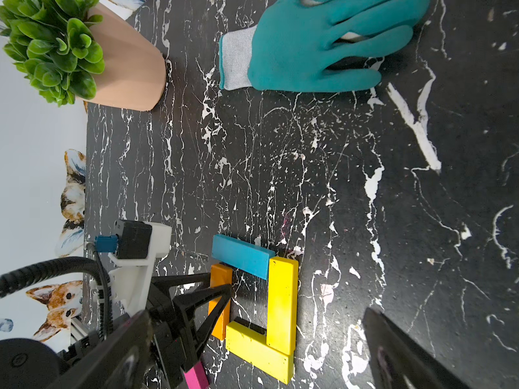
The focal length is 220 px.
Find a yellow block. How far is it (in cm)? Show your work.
Pixel: (245, 343)
Opposite edges: (226, 331), (293, 371)
Size in pixels = √((293 − 226)² + (371 − 331)²) = 78 px
Actual size ≈ 9.1 cm
Depth = focal length × actual size / size in pixels = 220 × 9.1 / 78 = 25.7 cm
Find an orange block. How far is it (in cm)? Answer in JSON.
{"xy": [221, 272], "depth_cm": 28.7}
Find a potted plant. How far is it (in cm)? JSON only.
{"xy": [81, 54], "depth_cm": 25.3}
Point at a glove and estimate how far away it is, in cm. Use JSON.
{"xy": [278, 55], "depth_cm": 23.5}
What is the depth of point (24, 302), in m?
0.60
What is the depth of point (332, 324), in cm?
21.9
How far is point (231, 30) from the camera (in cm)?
30.8
